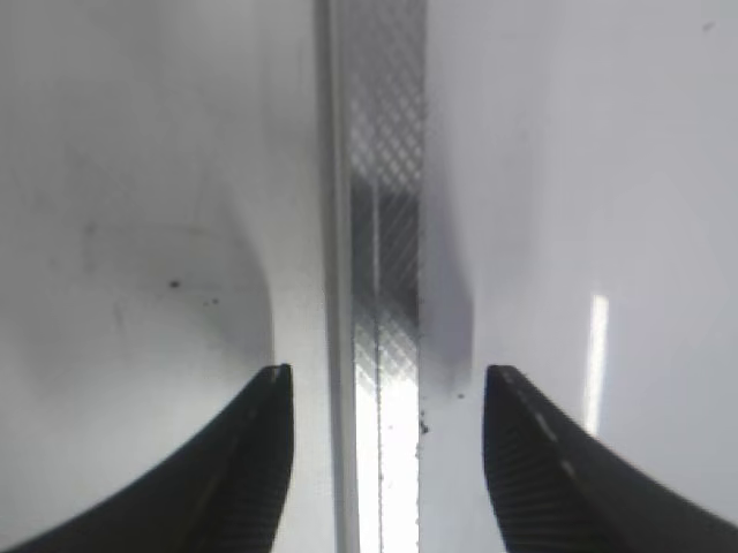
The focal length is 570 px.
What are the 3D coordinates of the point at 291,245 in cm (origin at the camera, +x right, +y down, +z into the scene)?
(-1.8, -0.3, 13.3)

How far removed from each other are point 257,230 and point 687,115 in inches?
4.43

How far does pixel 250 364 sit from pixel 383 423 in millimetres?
38

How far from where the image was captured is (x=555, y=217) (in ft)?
0.47

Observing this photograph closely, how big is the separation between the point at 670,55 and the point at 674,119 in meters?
0.02

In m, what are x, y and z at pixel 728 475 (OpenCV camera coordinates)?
(0.118, 0.072, 0.188)

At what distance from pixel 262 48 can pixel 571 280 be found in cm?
9.6

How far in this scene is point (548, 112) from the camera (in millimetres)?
136

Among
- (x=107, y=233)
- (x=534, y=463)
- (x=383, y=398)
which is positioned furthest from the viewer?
(x=383, y=398)

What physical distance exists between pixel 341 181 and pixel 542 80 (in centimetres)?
5.3

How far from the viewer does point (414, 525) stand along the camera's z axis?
0.16 metres

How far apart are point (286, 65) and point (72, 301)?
6.9 centimetres

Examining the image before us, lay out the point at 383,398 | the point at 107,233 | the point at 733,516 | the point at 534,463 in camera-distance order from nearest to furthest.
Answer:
the point at 534,463
the point at 107,233
the point at 383,398
the point at 733,516

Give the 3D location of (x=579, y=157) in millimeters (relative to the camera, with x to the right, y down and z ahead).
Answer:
(52, -25, 142)

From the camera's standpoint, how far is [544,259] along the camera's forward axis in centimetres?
14.7

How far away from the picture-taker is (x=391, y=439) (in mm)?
149

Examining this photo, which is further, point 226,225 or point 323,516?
point 323,516

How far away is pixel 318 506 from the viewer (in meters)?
0.15

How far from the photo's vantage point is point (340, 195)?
5.20 inches

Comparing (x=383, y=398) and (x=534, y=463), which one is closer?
(x=534, y=463)

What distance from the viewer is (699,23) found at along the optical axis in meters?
0.14

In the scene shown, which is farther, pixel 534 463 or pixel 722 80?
pixel 722 80

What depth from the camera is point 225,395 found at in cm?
13.9
